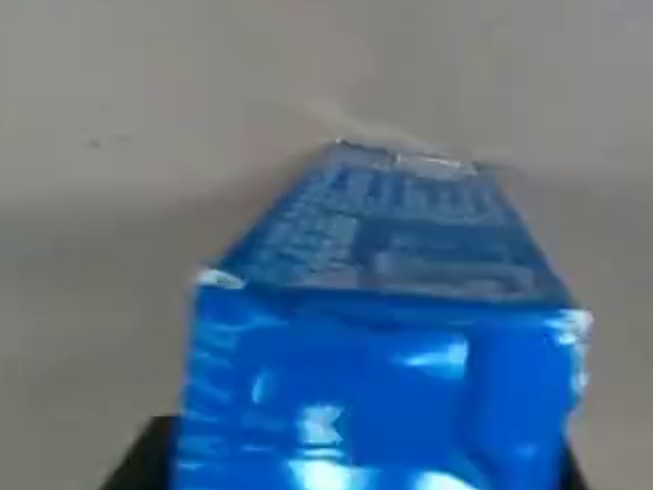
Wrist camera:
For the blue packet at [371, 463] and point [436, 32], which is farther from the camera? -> Point [436, 32] sits farther back.
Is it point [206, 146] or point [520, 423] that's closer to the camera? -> Point [520, 423] is nearer.
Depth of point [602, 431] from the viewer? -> Somewhere near 289 mm.
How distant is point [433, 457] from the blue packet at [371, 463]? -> Straight line: 8 mm.
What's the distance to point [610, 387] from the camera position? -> Point [610, 387] sits about 285 mm away.
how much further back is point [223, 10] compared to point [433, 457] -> Roughly 159 mm farther from the camera.
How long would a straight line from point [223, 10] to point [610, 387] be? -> roughly 196 mm
